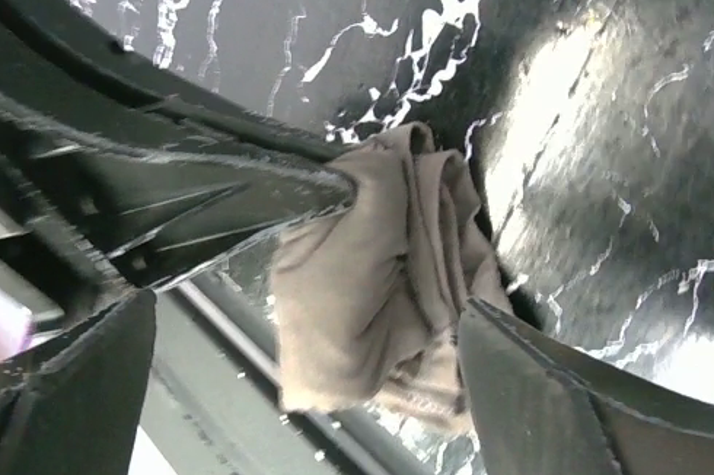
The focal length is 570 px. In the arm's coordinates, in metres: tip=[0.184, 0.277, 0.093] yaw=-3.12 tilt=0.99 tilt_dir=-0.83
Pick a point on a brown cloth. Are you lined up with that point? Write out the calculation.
Brown cloth: at (372, 284)
Where the gripper would land if lowered straight down: (428, 266)
Offset right in the image ≈ -0.008 m
Offset up in the image ≈ -0.004 m
Image right, in the arm's axes = (cos(yaw), sin(yaw)) = (cos(-3.12), sin(-3.12)) = (-1.000, -0.022)
Image up, in the arm's axes = (-sin(yaw), cos(yaw)) = (0.022, -1.000)
Move = offset right × image right + offset up × image up = -0.008 × (-1.000, -0.022) + (-0.004) × (0.022, -1.000) = (0.008, 0.004) m
Target = tip + move = (0.184, 0.277) + (0.008, 0.004) = (0.192, 0.281) m
Length of the move = √(0.008² + 0.004²) = 0.009 m
Lined up (within 0.02 m)? 0.009 < 0.02, so yes
